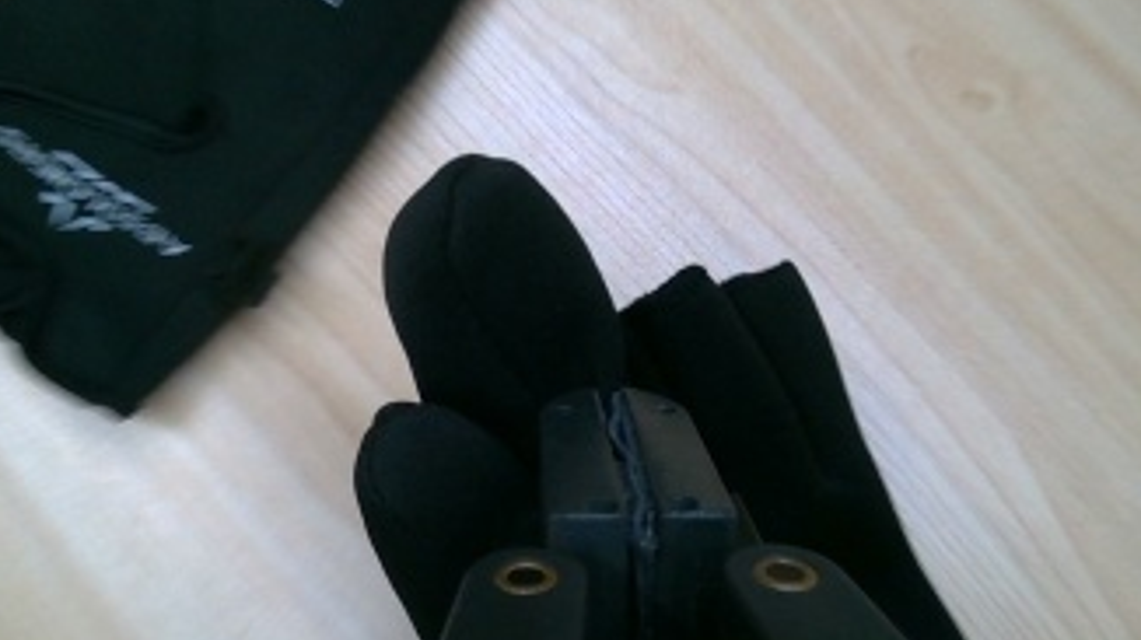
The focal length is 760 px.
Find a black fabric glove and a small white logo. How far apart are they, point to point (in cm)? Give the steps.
Black fabric glove: pixel (117, 145), depth ≈ 18.3 cm
Small white logo: pixel (92, 208), depth ≈ 18.1 cm
Gap across the image ≈ 1.6 cm
Depth gap = 18.3 - 18.1 = 0.2 cm
Distance = √(gap across the image² + depth gap²) = √(1.6² + 0.2²) = 1.6 cm
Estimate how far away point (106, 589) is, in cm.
18.1
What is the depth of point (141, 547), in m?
0.183
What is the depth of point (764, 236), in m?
0.203
